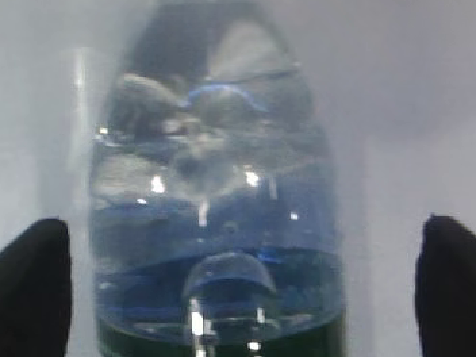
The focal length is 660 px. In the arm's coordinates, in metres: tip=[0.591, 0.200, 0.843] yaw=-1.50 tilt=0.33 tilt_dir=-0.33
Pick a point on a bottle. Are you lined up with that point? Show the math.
Bottle: pixel (219, 288)
Going straight down, the gripper lands at: (230, 232)
Offset right in the image ≈ -0.003 m
Offset up in the image ≈ -0.011 m
Image right, in the arm's axes = (cos(yaw), sin(yaw)) = (cos(-1.50), sin(-1.50)) = (0.071, -0.997)
Image up, in the arm's axes = (-sin(yaw), cos(yaw)) = (0.997, 0.071)
Move = offset right × image right + offset up × image up = -0.003 × (0.071, -0.997) + (-0.011) × (0.997, 0.071) = (-0.011, 0.002) m
Target = tip + move = (0.591, 0.200) + (-0.011, 0.002) = (0.580, 0.202) m
Length of the move = √((-0.011)² + 0.002²) = 0.011 m
Lined up (within 0.02 m)? 0.011 < 0.02, so yes
